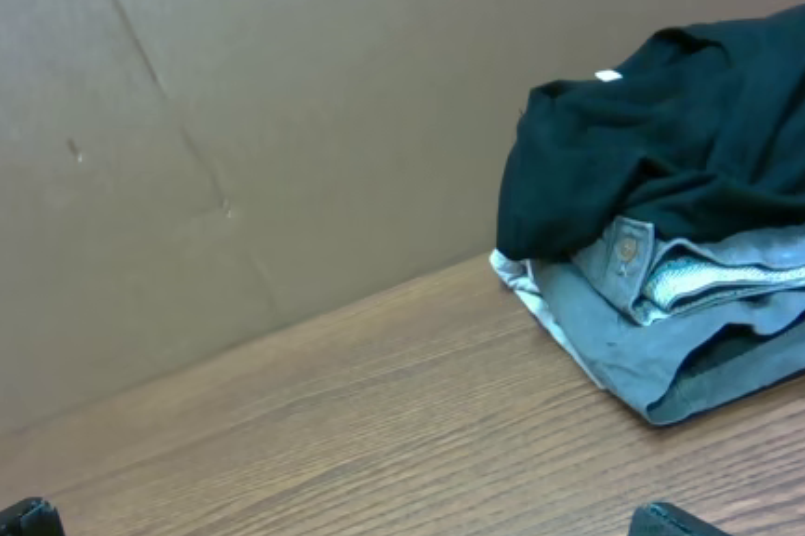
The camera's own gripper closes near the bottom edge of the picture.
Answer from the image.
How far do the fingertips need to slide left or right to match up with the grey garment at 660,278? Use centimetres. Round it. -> 18 to the right
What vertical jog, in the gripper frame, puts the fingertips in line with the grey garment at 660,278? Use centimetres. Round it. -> 5 down
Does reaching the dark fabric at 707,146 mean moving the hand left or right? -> right
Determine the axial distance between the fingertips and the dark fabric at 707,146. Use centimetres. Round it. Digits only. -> 30
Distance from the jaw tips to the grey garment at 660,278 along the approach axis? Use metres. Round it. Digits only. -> 0.25
